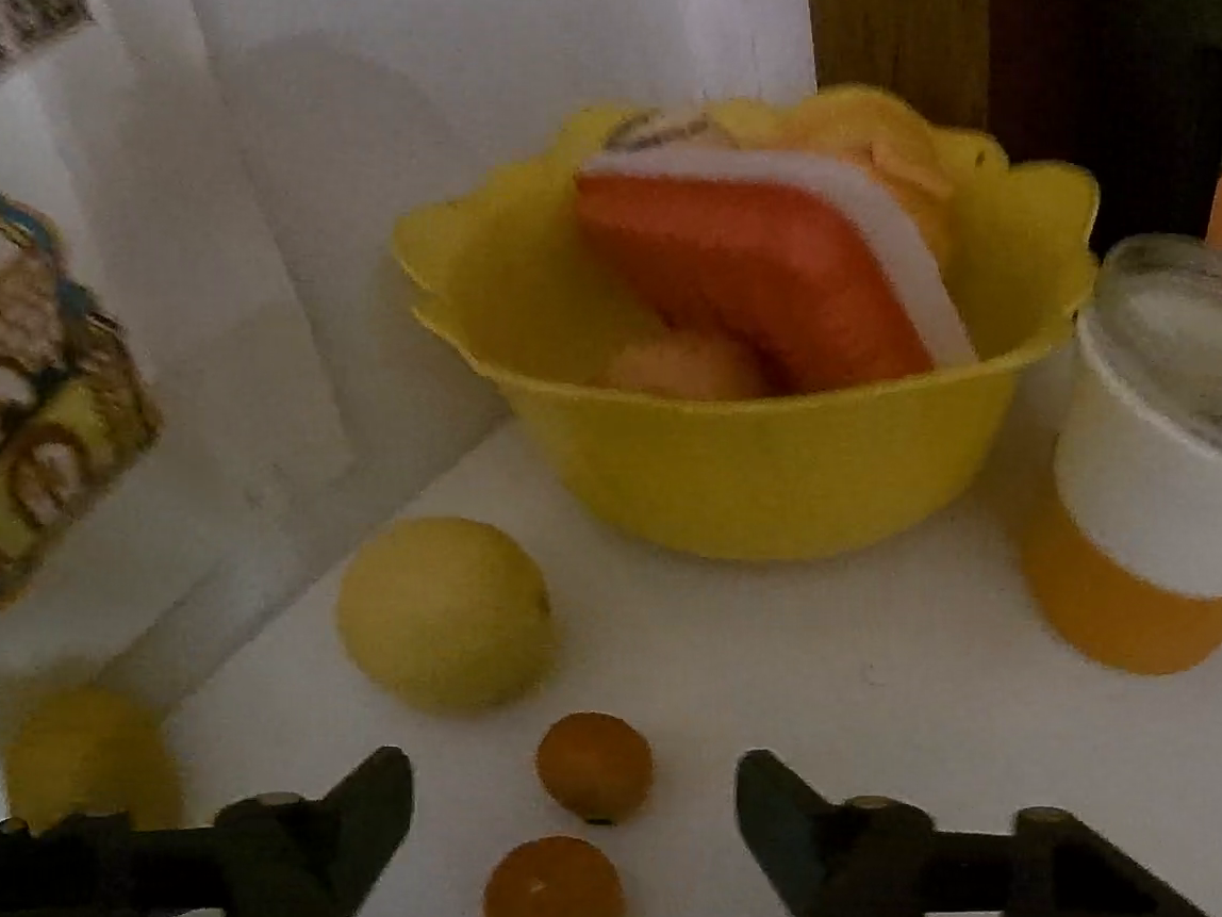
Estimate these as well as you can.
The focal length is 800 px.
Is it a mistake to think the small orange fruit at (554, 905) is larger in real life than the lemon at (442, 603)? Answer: yes
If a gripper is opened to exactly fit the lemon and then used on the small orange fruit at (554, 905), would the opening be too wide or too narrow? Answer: too wide
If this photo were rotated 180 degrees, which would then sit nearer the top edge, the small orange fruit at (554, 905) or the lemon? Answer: the small orange fruit
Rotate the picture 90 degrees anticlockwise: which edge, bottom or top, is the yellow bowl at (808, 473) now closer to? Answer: top
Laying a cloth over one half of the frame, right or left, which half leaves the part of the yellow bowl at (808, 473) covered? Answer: right
